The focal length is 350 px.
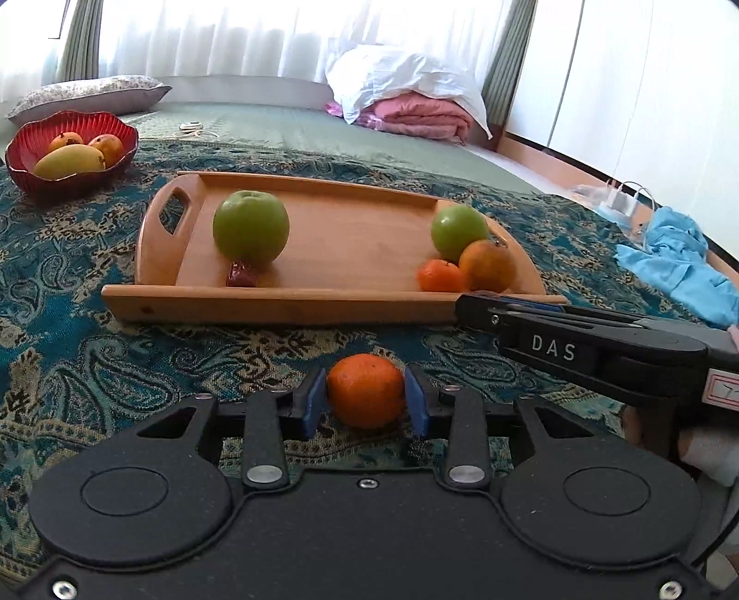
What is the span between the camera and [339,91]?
1.335 metres

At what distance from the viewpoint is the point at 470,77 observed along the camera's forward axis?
1408 millimetres

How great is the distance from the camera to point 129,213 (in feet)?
0.944

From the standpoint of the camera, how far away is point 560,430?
78mm

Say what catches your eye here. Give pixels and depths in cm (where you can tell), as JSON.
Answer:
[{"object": "small orange mandarin", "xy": [366, 390], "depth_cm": 13.3}, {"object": "wooden tray", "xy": [277, 303], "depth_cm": 20.4}, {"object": "blue cloth", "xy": [679, 263]}]

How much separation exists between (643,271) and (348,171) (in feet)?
1.860

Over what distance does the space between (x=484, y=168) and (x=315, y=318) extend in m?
1.001

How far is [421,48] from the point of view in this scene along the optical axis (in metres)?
1.472

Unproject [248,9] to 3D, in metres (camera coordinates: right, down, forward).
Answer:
(-0.557, -1.313, 1.135)

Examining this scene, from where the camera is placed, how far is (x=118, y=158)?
1.236 ft

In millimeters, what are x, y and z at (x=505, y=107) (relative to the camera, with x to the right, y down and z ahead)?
(755, -1006, 1590)

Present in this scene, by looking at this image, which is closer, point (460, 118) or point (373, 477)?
point (373, 477)

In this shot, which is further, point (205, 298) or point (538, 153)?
point (538, 153)

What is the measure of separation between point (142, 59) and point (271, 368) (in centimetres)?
179.2

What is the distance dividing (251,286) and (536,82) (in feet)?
5.896

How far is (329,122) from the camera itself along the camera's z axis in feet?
4.021

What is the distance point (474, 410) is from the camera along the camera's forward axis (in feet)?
0.286
